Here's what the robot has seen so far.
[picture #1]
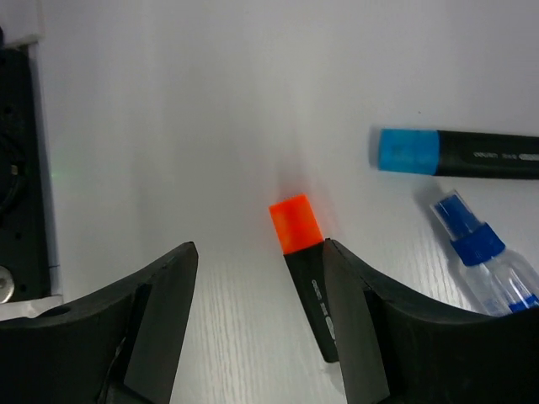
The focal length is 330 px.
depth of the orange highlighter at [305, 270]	20.4 centimetres
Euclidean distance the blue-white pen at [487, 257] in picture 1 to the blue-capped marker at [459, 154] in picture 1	5.8 centimetres
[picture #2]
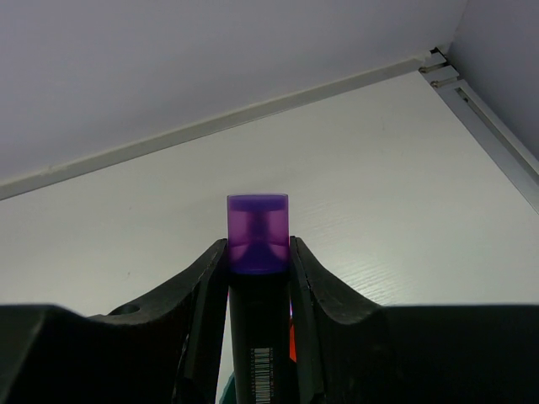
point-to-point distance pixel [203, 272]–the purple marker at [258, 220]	3.5 centimetres
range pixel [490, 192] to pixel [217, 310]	31.3 centimetres
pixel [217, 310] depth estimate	10.1 centimetres
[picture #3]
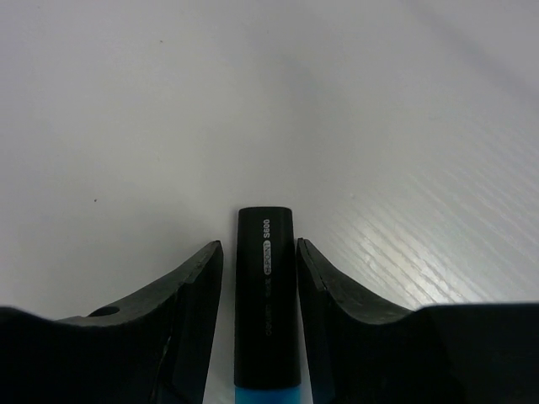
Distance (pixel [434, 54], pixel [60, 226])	19.6 centimetres
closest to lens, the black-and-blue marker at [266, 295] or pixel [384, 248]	the black-and-blue marker at [266, 295]
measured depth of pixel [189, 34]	16.4 centimetres
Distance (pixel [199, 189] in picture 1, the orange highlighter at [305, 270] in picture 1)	9.2 centimetres
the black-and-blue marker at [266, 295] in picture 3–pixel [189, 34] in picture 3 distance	13.0 centimetres
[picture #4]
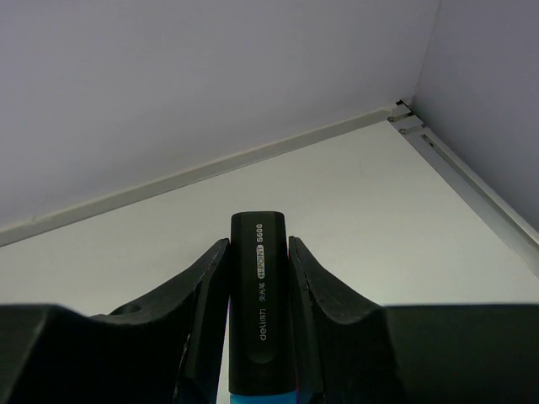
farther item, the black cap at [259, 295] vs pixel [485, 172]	pixel [485, 172]
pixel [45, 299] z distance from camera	33.4 centimetres
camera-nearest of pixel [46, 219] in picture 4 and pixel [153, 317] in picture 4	pixel [153, 317] in picture 4
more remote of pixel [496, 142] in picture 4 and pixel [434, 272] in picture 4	pixel [496, 142] in picture 4
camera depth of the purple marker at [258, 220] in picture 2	13.0 centimetres
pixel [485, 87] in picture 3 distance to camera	16.1 centimetres
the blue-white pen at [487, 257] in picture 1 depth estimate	17.4 centimetres
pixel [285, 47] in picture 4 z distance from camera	37.4 centimetres
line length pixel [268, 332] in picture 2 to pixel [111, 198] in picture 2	30.5 centimetres
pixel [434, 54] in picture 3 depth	16.4 centimetres
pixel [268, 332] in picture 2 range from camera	12.9 centimetres
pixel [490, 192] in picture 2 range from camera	31.4 centimetres
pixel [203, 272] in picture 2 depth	10.3 centimetres
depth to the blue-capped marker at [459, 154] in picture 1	18.7 centimetres
